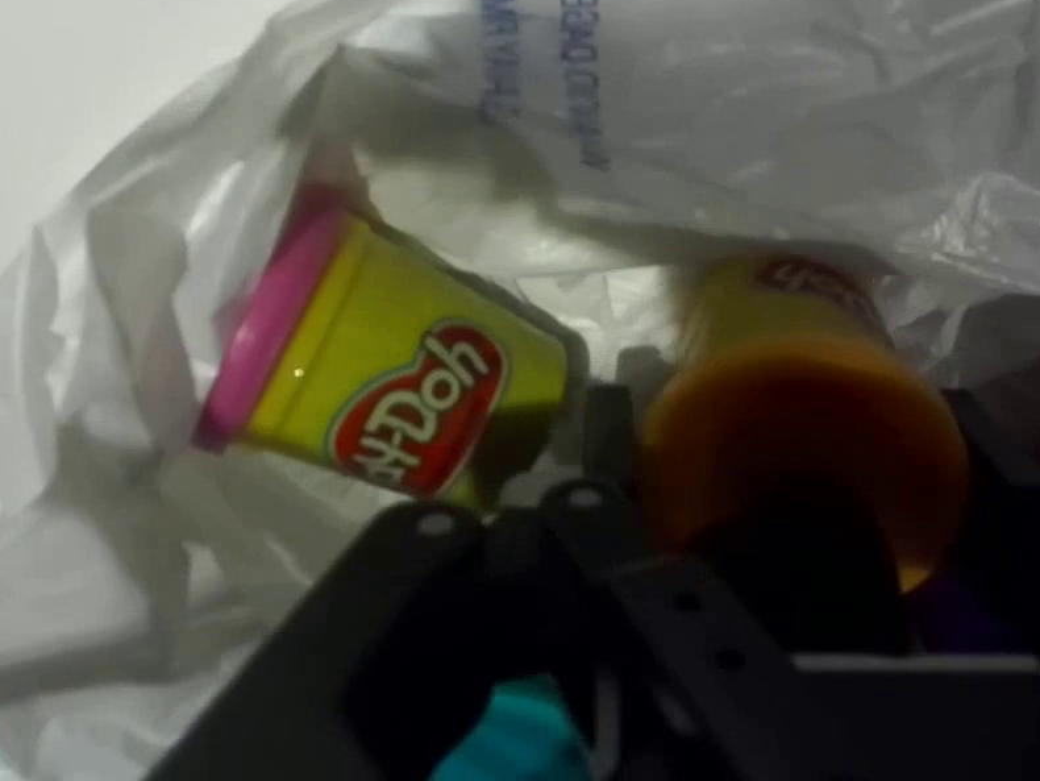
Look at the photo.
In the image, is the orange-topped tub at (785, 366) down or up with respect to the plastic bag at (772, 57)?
Down
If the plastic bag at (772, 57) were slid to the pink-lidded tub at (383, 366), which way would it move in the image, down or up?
Down
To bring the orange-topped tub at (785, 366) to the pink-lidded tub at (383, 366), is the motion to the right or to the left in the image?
Left
